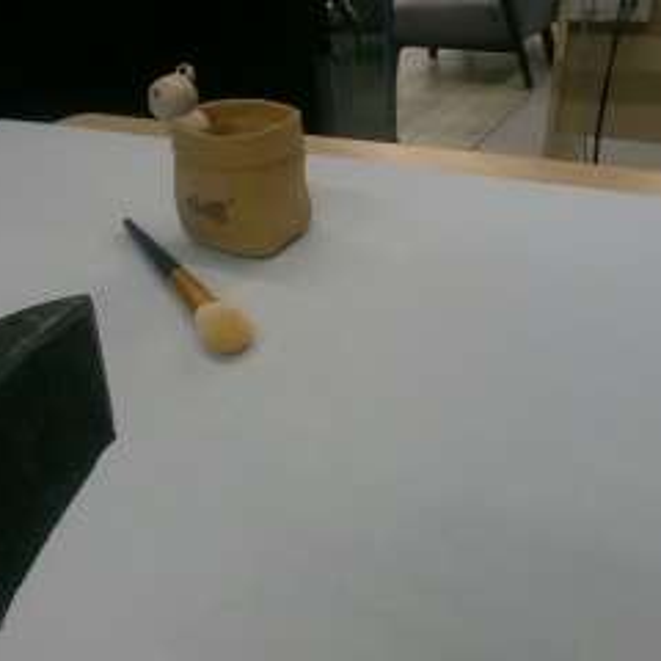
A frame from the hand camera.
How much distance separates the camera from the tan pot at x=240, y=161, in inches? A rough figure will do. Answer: 13 inches
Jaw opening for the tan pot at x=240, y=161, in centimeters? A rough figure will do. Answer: 8 centimeters
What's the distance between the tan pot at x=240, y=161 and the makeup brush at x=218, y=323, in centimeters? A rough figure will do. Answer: 10 centimeters
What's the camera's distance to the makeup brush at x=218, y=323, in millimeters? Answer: 288 millimeters
